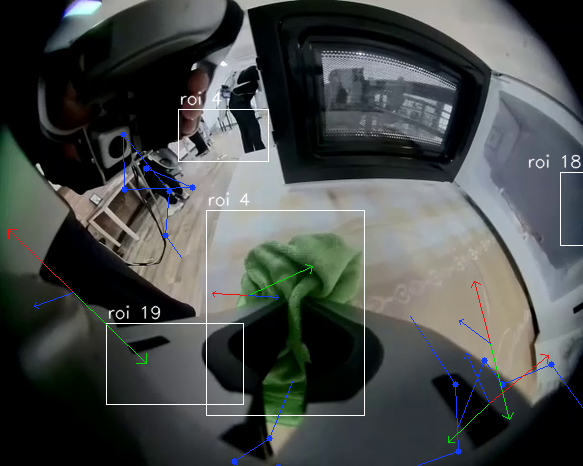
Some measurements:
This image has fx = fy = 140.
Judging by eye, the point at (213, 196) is 1.75 m from the camera.
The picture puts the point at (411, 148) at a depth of 0.16 m.
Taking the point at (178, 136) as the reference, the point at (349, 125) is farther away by 0.07 m.
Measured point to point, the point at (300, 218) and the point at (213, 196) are 1.99 m apart.
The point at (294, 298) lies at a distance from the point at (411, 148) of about 0.26 m.
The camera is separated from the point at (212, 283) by 0.14 m.
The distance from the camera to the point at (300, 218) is 0.18 m.
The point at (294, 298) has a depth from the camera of 0.10 m.
